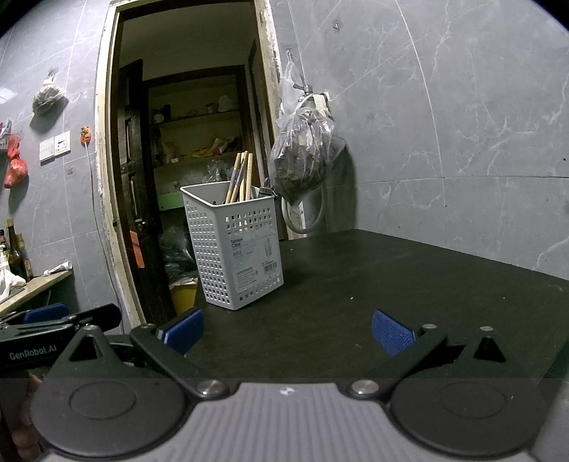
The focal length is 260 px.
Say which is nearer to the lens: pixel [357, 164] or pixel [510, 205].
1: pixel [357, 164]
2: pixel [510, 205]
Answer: 2
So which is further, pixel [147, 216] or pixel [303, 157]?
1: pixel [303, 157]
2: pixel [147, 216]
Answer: 2
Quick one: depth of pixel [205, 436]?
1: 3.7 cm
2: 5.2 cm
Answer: 1
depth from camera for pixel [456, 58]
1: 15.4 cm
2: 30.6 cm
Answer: 2
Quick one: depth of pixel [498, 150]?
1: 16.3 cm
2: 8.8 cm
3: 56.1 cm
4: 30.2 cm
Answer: 4
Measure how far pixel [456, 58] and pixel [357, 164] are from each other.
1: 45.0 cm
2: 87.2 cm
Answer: 1
